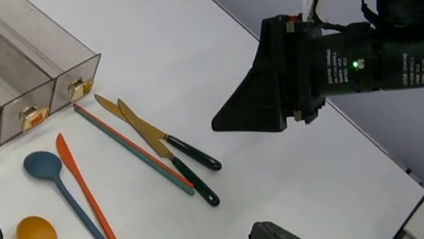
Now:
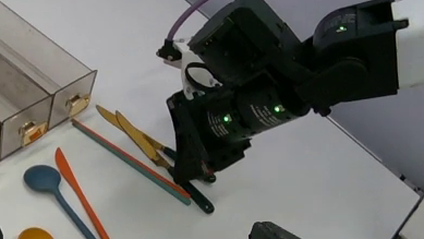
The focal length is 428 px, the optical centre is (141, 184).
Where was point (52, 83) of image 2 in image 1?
[55, 66]
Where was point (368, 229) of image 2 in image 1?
[373, 223]
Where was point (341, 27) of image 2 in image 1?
moved
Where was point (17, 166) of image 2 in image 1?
[17, 152]
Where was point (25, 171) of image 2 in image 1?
[25, 158]
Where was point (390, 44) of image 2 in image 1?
moved
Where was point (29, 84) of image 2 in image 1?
[31, 67]
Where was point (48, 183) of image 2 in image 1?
[49, 171]
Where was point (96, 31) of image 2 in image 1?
[100, 12]
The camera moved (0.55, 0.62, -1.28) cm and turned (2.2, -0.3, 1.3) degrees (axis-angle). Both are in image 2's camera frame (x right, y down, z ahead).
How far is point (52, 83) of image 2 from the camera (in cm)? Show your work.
Match in image 1: (55, 66)
Lens distortion: small
With the camera's turn undone = (55, 66) rotated by (-2.2, 0.3, -1.3) degrees = (56, 86)
Parallax in x = 56 - 52 = 4 px, too small to triangulate
Depth ≈ 59.6 cm
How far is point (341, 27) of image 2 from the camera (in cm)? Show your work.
Match in image 1: it moved, so can't triangulate
Depth ≈ 34.2 cm
